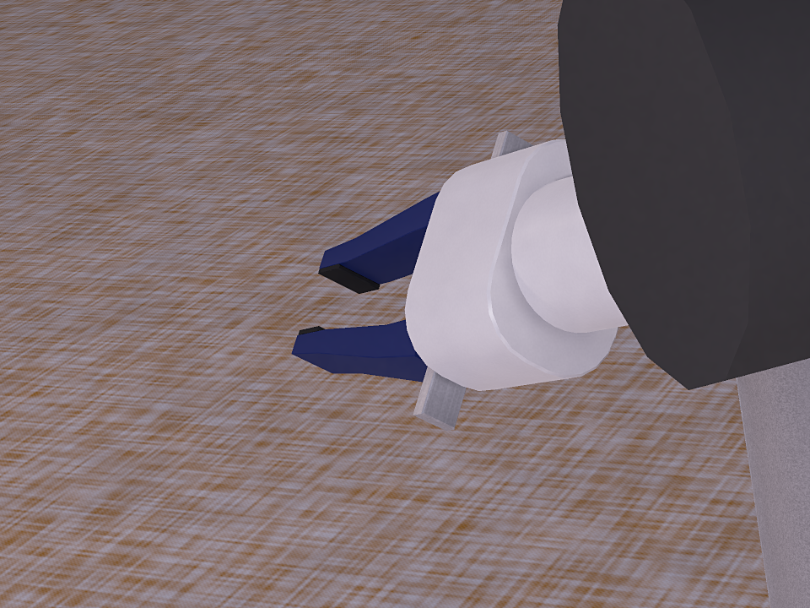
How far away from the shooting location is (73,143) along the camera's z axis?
2293 mm

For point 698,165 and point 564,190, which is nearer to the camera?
point 698,165

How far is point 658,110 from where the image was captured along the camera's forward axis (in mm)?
333

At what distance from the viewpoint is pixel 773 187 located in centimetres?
31.0

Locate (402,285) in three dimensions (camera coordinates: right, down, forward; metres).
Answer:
(-0.002, -0.015, 1.731)

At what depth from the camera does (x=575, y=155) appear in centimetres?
37.5

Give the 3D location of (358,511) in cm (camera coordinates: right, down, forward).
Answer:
(-2.9, 12.9, 135.0)

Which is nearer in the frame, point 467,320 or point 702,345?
point 702,345

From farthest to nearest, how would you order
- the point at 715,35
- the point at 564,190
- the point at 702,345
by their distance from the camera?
the point at 564,190 > the point at 702,345 > the point at 715,35

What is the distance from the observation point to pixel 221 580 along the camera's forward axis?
1.29 metres

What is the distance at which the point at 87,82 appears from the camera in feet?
8.37

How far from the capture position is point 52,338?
1.73 metres

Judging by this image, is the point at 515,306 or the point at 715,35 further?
the point at 515,306

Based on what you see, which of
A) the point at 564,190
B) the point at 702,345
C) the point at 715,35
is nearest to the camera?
the point at 715,35

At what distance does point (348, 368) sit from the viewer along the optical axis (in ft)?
2.57

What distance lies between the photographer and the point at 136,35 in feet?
9.04

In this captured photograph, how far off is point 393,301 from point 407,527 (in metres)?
0.40

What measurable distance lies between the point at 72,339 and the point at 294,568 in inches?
19.36

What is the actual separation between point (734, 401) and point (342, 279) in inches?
26.46

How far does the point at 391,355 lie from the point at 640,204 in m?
0.38

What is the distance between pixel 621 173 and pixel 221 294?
1429 millimetres

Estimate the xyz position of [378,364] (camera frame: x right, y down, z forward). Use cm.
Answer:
(-0.9, 2.1, 74.6)

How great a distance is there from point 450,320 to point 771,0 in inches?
14.59
